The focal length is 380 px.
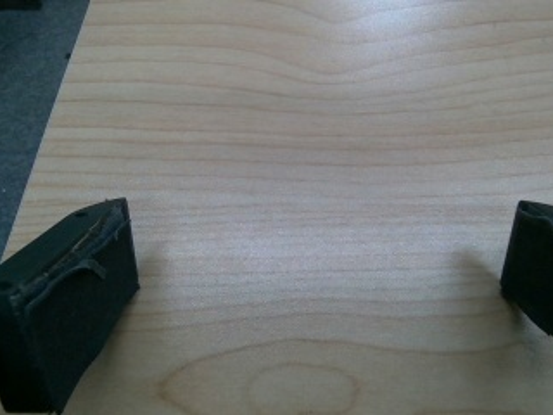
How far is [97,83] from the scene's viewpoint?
0.13 metres

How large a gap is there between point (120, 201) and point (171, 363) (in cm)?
4.2

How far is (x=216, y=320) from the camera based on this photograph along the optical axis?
0.10 m

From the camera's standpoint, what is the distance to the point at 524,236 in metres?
0.08

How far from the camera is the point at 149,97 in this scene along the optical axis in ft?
0.41

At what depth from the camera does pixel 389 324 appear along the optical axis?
94mm

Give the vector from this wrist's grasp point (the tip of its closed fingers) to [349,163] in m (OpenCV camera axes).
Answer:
(0.011, -0.015, 0.001)

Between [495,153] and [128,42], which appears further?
[128,42]

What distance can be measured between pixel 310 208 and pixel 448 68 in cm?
7.0

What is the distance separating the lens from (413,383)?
0.09 m

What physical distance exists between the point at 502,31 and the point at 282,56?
3.11 inches

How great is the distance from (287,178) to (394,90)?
48mm

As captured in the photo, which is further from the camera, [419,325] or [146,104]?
[146,104]

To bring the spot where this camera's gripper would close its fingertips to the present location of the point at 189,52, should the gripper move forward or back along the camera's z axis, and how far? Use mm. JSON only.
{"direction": "forward", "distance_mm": 20}

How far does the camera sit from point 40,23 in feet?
3.02

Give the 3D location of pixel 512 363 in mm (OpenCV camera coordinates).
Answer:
(57, 38, 89)

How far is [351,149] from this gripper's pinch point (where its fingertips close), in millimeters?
23

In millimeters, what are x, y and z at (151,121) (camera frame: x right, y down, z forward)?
(-40, -27, 120)

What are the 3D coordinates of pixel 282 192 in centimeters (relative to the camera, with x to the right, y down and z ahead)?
(0.2, -0.4, 10.9)

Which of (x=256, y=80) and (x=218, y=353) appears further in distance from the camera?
(x=256, y=80)

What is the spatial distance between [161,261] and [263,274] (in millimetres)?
28

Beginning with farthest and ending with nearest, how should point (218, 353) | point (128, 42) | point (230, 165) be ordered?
point (128, 42)
point (230, 165)
point (218, 353)

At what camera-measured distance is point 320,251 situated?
0.334 ft

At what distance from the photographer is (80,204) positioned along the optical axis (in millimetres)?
99

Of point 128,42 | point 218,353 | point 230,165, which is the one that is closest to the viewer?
point 218,353

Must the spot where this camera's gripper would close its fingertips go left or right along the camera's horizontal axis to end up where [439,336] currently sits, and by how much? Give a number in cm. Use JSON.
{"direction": "right", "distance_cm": 2.9}

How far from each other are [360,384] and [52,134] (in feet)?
0.38
